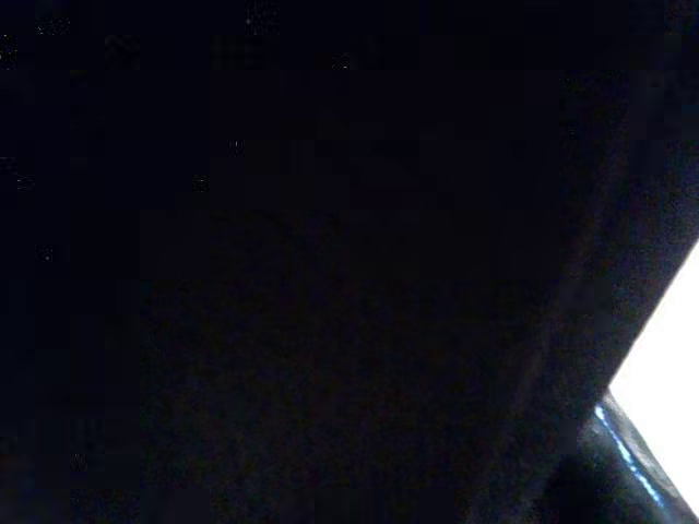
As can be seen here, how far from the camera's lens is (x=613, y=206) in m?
0.065

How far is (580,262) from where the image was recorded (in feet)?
0.215

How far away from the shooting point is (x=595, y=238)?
6.5 centimetres

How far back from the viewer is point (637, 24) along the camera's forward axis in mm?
66
